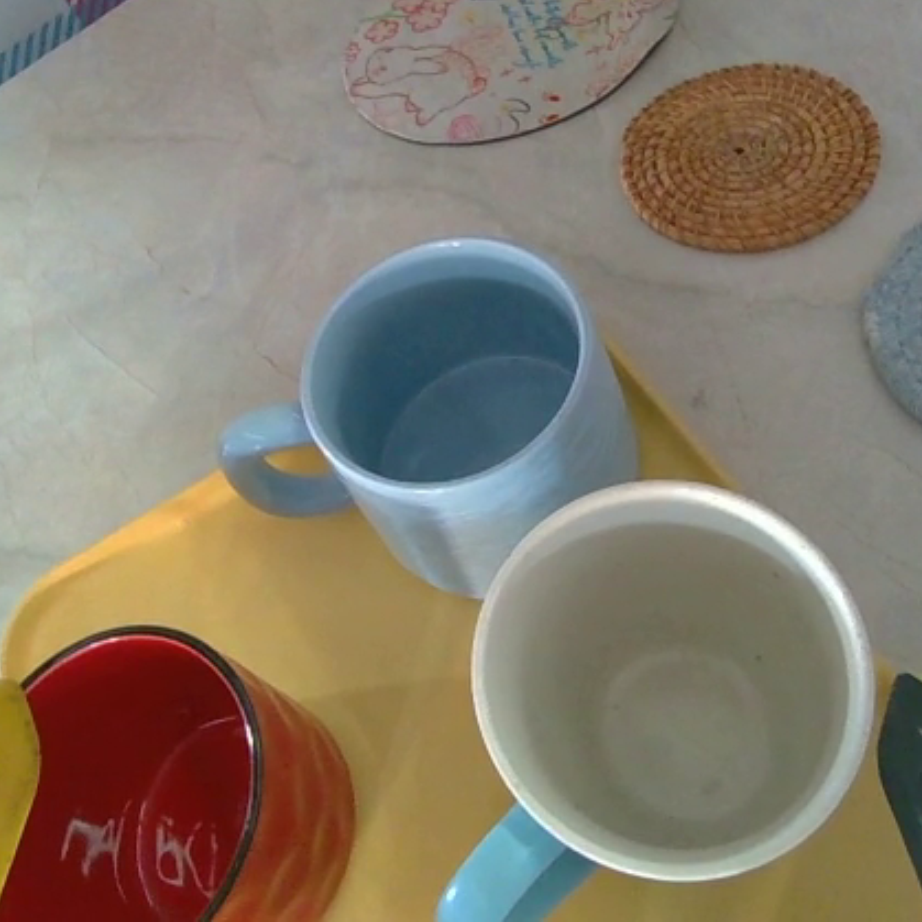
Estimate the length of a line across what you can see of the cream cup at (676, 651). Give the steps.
Actual size: about 8.2 cm
Opposite edges: (648, 877), (698, 484)
Size in the image = sqrt((698 - 648)^2 + (877 - 484)^2) = 396 px
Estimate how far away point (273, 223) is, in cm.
43.7
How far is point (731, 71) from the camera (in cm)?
39.9
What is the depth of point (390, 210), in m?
0.420
